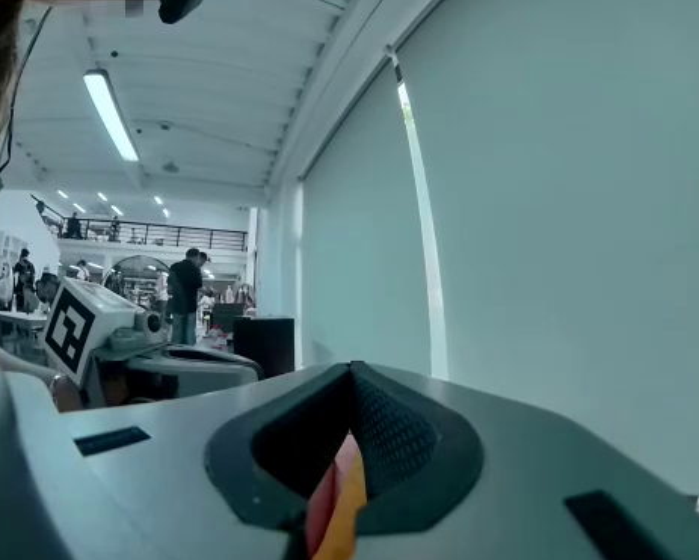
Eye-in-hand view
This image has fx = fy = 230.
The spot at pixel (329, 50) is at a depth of 3 feet.
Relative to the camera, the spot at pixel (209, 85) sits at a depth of 4 feet.
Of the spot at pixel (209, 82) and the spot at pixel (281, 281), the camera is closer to the spot at pixel (209, 82).
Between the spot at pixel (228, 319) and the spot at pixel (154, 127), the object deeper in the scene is the spot at pixel (228, 319).
